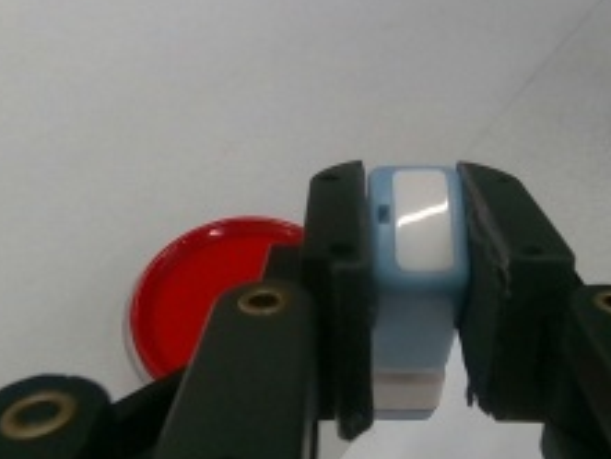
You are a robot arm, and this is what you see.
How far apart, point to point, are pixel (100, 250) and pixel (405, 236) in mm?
roughly 168 mm
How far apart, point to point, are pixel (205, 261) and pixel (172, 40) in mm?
roughly 160 mm
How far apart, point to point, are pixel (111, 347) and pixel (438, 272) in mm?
roughly 148 mm
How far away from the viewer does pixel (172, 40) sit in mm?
roughly 329 mm
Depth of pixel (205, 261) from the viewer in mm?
roughly 217 mm
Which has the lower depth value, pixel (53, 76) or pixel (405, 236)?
pixel (405, 236)
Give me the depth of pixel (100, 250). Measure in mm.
roughly 238 mm
